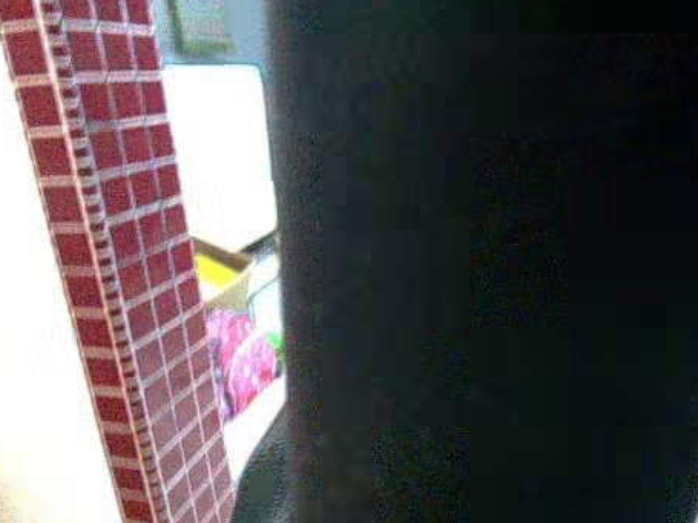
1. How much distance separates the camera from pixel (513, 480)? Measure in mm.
69 mm
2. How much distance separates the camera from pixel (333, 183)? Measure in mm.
66 mm
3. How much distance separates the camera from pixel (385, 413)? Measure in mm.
70 mm
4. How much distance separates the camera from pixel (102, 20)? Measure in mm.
660 mm
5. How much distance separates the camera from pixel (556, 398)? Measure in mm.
67 mm
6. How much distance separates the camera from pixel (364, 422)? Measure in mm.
71 mm
